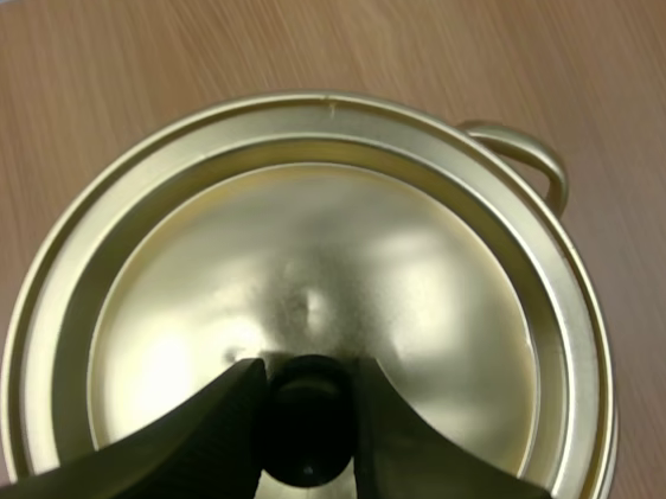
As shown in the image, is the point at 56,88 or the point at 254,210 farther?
the point at 56,88

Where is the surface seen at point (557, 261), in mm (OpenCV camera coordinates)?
(68, 4, 135)

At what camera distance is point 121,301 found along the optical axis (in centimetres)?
14.8

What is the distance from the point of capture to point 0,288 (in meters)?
0.262

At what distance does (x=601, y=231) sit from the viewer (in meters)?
0.235

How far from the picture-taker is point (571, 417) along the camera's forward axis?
13.1 centimetres

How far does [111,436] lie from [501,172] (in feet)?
0.474

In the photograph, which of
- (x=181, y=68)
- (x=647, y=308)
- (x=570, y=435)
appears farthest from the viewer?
(x=181, y=68)

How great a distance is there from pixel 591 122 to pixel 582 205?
0.155ft

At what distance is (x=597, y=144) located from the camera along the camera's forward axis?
0.242 m

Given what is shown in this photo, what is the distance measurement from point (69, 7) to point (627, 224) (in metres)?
0.342

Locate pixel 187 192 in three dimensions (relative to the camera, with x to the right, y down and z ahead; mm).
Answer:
(-46, -18, 148)

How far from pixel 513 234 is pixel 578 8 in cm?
19.6

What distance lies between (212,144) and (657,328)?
231 millimetres

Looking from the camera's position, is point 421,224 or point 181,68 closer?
point 421,224

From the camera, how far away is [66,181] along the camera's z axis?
10.54 inches

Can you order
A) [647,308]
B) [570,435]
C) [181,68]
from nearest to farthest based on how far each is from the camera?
[570,435] < [647,308] < [181,68]

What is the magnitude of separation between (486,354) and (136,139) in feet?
0.737

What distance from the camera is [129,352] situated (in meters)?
0.146

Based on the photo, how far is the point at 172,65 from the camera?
272mm

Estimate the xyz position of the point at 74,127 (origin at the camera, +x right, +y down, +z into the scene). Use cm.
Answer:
(-14.8, -7.0, 27.2)

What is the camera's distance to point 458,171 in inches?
5.51

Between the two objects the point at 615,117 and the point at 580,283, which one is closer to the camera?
the point at 580,283
